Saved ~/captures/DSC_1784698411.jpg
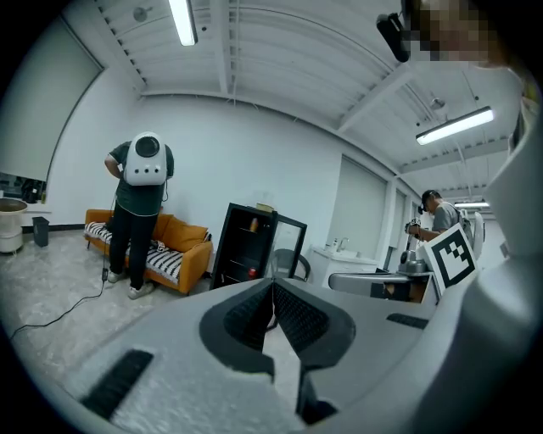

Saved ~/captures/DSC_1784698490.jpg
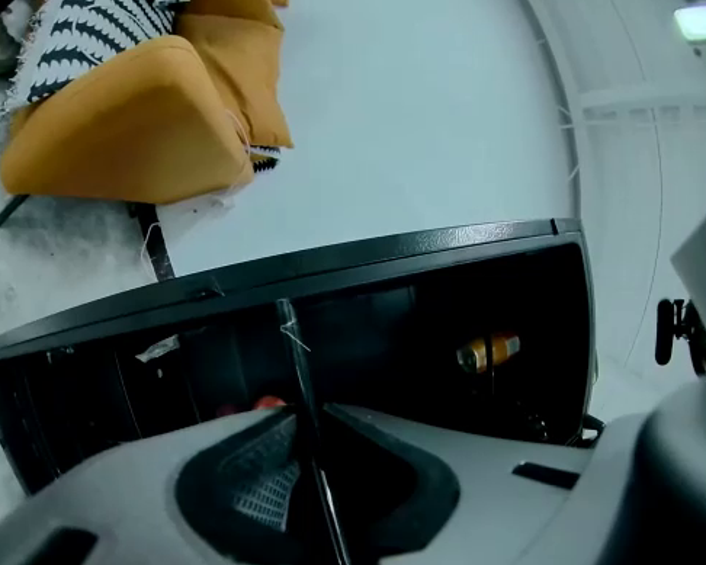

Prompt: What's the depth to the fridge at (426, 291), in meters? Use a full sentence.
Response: The fridge at (426, 291) has a depth from the camera of 0.48 metres.

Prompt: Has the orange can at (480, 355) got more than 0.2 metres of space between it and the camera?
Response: yes

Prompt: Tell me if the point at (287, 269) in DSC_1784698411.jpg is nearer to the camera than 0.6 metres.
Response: no

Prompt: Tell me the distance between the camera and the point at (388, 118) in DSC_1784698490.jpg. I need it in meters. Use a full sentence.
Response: From the lens, the point at (388, 118) in DSC_1784698490.jpg is about 0.83 metres away.

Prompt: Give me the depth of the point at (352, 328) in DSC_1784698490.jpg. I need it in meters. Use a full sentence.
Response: The point at (352, 328) in DSC_1784698490.jpg is at a depth of 0.45 metres.

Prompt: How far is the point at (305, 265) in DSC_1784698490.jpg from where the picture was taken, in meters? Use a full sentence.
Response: From where the picture was taken, the point at (305, 265) in DSC_1784698490.jpg is about 0.15 metres away.

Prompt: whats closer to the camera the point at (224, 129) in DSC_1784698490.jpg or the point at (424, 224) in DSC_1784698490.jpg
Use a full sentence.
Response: Comparing how far the point at (224, 129) in DSC_1784698490.jpg and the point at (424, 224) in DSC_1784698490.jpg are from the camera, the nearer is the point at (224, 129) in DSC_1784698490.jpg.

